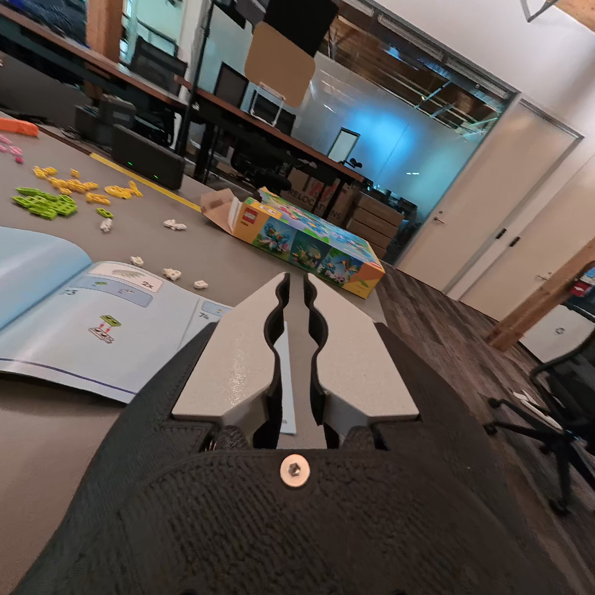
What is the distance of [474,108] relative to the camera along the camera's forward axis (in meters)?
3.071

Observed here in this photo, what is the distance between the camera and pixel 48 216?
0.816 ft

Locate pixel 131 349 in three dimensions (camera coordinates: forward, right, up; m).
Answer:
(0.170, -0.113, -0.036)

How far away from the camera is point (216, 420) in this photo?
0.064 meters

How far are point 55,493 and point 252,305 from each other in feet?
0.388

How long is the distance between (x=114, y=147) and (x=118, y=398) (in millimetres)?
497

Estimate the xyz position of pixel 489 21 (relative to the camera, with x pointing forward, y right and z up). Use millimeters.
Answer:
(2639, 2026, 2917)

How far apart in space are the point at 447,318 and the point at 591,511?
6.450 ft

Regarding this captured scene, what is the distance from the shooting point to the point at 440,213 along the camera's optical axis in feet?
11.771

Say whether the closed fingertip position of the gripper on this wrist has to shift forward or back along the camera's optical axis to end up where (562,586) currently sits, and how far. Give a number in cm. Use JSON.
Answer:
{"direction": "back", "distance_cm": 11.3}

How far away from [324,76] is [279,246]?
3.817 m

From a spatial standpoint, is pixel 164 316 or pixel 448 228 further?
pixel 448 228

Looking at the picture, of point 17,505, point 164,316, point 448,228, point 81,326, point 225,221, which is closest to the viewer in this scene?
point 17,505

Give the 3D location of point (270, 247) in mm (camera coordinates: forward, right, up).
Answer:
(421, -45, 85)

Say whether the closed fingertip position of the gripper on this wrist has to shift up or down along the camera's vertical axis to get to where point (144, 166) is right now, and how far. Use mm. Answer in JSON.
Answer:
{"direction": "up", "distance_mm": 224}

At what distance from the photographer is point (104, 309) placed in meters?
0.180

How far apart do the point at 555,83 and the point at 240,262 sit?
4.495m

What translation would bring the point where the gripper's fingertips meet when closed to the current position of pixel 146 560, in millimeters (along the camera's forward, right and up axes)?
(-114, -24, -55)

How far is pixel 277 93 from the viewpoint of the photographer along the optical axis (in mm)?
1388

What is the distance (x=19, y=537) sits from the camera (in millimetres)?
95

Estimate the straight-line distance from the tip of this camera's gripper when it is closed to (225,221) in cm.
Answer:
33.3

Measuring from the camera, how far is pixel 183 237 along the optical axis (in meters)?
0.343

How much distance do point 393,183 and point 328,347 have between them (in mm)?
4051

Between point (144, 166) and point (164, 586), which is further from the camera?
point (144, 166)

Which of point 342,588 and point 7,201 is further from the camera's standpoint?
point 7,201

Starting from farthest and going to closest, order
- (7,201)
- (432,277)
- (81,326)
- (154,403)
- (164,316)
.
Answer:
(432,277) → (7,201) → (164,316) → (81,326) → (154,403)

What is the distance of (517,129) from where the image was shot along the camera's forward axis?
10.014 feet
